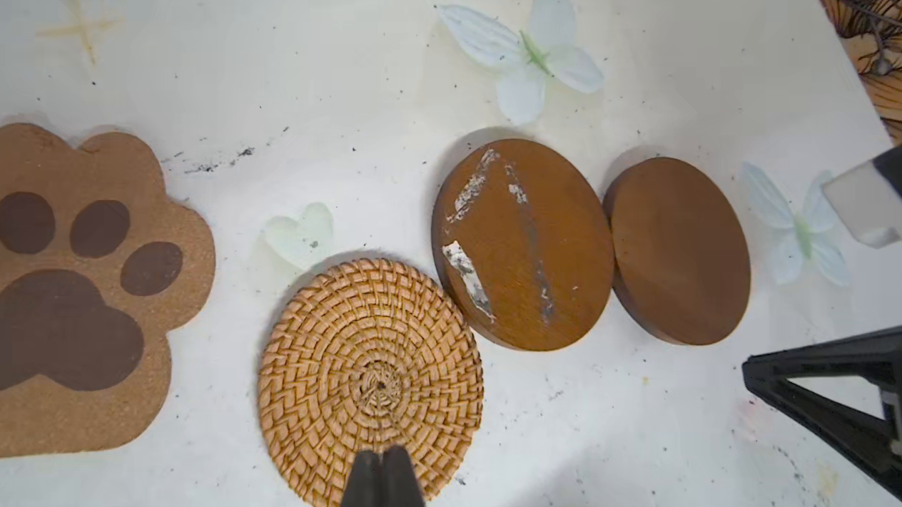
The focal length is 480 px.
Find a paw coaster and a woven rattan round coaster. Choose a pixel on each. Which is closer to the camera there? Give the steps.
Paw coaster: at (41, 269), depth ≈ 19.1 cm
Woven rattan round coaster: at (369, 379), depth ≈ 22.3 cm
Depths: 19.1 < 22.3
Answer: paw coaster
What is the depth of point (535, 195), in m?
0.27
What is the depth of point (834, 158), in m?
0.39
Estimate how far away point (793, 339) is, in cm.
32.4
